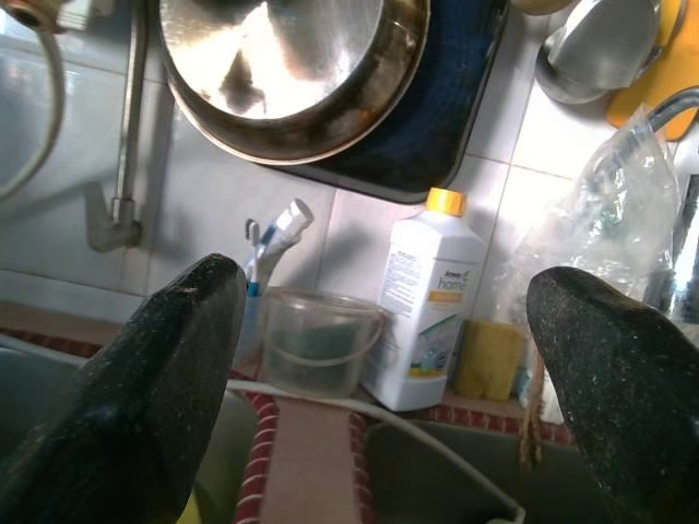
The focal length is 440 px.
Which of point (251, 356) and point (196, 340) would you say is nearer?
point (196, 340)

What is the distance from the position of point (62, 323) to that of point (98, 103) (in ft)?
0.793

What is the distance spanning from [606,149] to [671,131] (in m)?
0.054

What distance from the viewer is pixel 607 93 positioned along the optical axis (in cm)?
50.0

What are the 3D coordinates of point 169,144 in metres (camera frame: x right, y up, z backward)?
(-0.198, 0.121, -0.481)

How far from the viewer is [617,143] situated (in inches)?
16.99

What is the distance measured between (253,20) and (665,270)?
0.409 meters

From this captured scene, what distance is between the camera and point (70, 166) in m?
0.477

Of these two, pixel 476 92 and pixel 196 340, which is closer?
pixel 196 340

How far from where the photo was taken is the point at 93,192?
0.416m

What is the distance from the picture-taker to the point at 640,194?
413 millimetres

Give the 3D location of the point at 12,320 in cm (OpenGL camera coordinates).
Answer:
(-35.5, -6.9, -46.0)

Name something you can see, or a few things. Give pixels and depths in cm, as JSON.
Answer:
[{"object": "pan", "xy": [285, 66], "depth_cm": 39.7}]

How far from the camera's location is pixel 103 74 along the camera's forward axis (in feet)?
1.527

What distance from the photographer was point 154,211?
1.616 ft

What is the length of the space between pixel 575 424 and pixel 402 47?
38.7cm

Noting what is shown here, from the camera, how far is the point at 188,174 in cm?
48.8

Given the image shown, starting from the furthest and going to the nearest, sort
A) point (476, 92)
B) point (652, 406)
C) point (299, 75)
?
point (476, 92)
point (299, 75)
point (652, 406)
